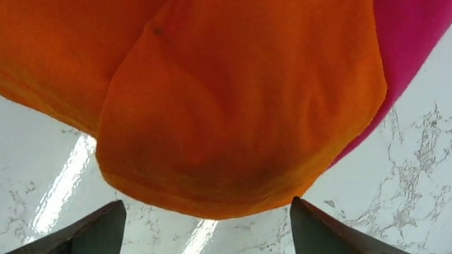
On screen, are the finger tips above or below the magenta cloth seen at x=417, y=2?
below

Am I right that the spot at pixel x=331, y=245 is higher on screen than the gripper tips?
no

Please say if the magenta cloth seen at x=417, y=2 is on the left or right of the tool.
right

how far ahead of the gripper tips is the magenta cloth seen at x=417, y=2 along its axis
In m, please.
0.037 m

